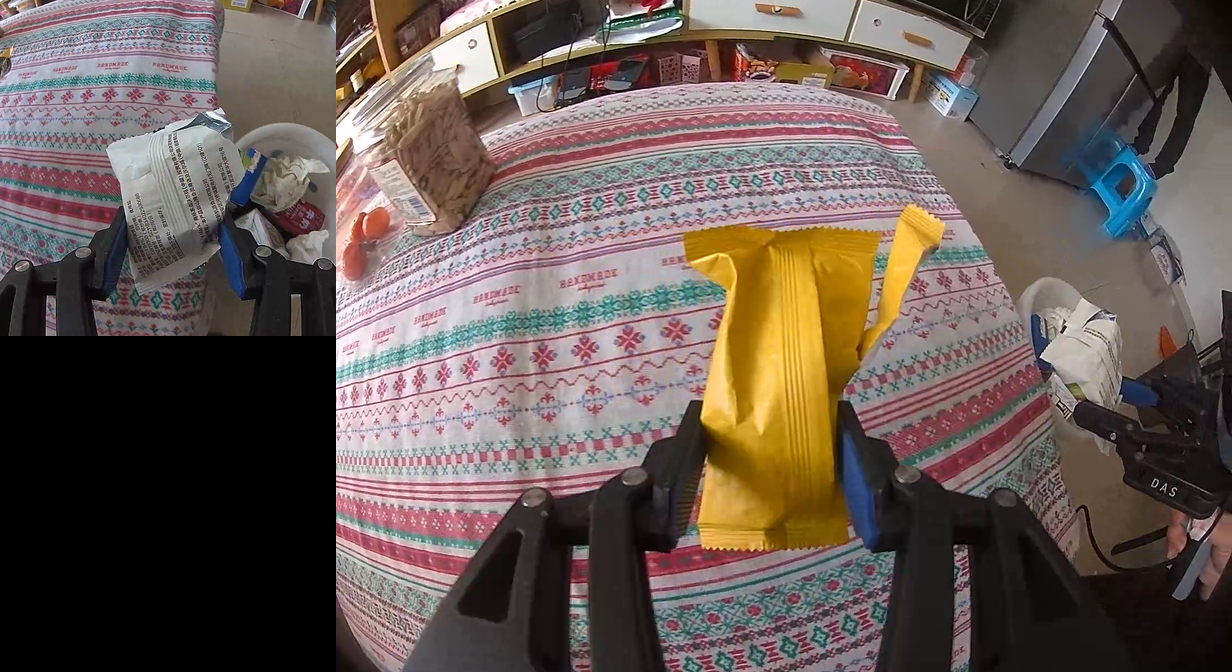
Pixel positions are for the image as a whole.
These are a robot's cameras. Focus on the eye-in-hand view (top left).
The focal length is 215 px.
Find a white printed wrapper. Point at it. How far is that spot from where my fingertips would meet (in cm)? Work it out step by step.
Where the fingertips would meet: at (175, 215), depth ≈ 12.9 cm
White printed wrapper: at (175, 201), depth ≈ 10.4 cm
Forward = object depth − fingertip depth = 10.4 − 12.9 = -2.5 cm
Right of the fingertips ≈ 0.0 cm
Down from the fingertips ≈ -1.5 cm
Straight-line distance = √(forward² + right² + down²) = √((-2.5)² + 0.0² + (-1.5)²) = 2.9 cm
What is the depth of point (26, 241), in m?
0.156
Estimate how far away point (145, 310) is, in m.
0.142
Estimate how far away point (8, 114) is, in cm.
21.6
